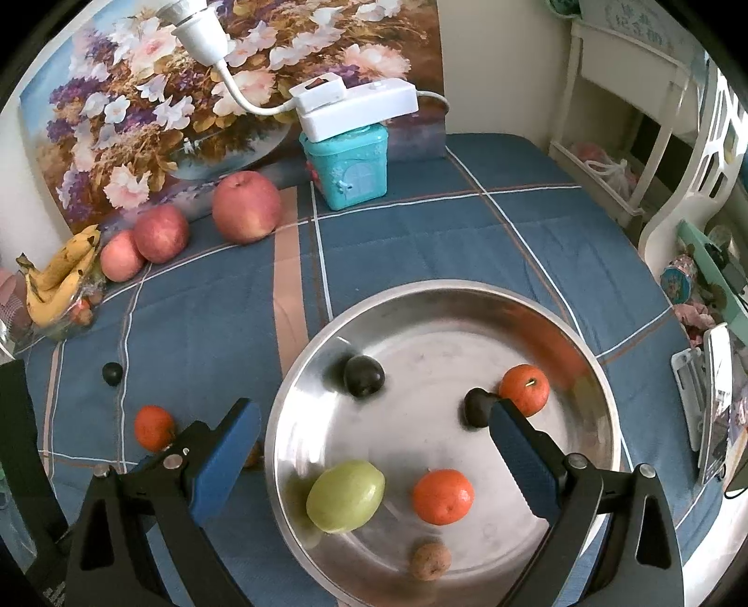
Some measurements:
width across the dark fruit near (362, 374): 2.7 centimetres
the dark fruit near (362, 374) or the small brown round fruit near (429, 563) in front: The small brown round fruit
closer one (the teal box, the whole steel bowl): The whole steel bowl
